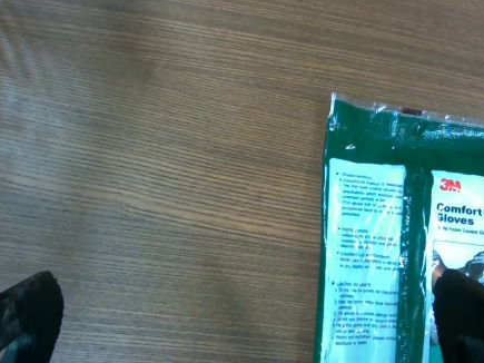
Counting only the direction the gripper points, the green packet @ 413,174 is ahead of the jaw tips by 14.4 cm.
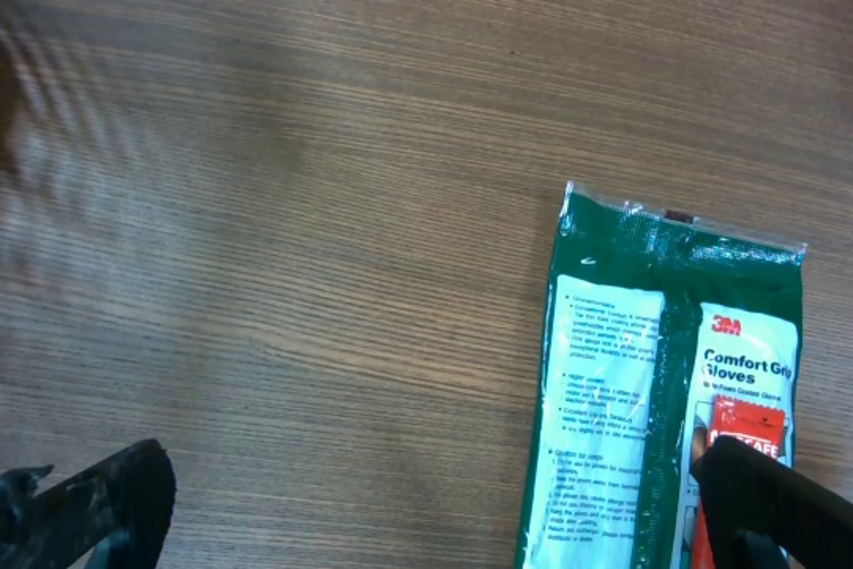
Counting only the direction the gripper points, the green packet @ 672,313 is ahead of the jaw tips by 13.9 cm.
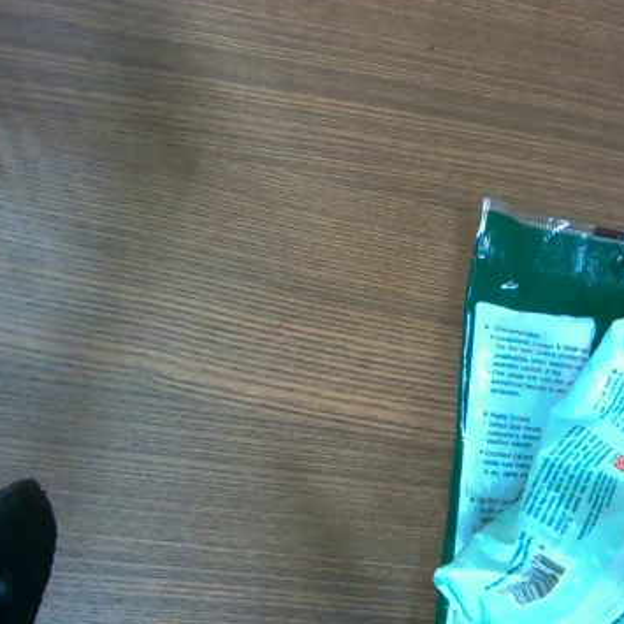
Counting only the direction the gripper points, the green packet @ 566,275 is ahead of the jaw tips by 15.8 cm.
